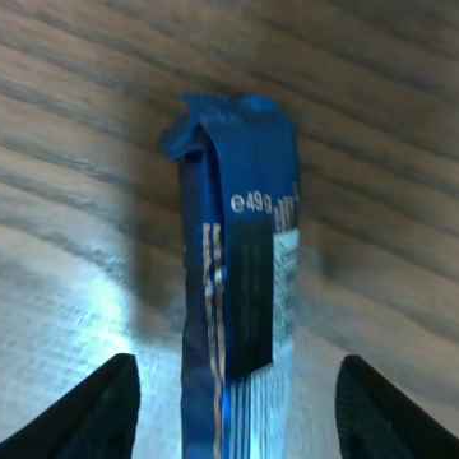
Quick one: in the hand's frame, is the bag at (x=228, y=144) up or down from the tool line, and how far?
You'd move 5.1 cm up.
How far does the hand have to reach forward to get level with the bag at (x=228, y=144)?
Close to 1.3 cm.
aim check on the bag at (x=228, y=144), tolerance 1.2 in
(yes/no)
No.
